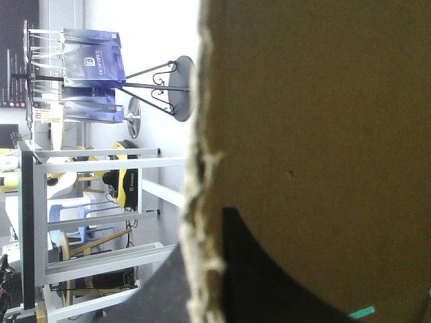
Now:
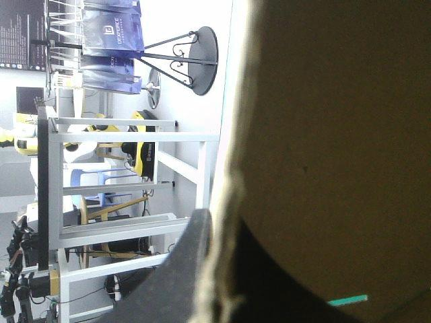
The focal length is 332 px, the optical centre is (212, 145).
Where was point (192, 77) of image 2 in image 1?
[173, 104]
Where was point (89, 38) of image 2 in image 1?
[71, 70]
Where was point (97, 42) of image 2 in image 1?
[79, 74]
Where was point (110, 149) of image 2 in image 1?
[89, 182]
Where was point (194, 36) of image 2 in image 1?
[173, 65]
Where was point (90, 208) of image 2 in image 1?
[71, 245]
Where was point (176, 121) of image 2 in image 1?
[158, 148]
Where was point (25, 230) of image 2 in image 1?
[6, 270]
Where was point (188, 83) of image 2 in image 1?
[169, 110]
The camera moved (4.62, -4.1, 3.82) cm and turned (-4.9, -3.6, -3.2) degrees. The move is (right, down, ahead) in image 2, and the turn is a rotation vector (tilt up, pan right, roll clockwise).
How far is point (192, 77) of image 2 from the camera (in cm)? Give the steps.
Match in image 1: (173, 104)
Lens distortion: small
Corrected for the turn = (173, 104) rotated by (4.9, 3.6, 3.2) degrees = (197, 74)
Shift in x = 197 − 192 = 5 px, too small to triangulate
Estimated depth ≈ 343.8 cm
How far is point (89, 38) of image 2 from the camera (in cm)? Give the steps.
Match in image 1: (71, 70)
Lens distortion: small
Corrected for the turn = (71, 70) rotated by (4.9, 3.6, 3.2) degrees = (97, 34)
Shift in x = 97 − 89 = 8 px, too small to triangulate
Estimated depth ≈ 266.4 cm
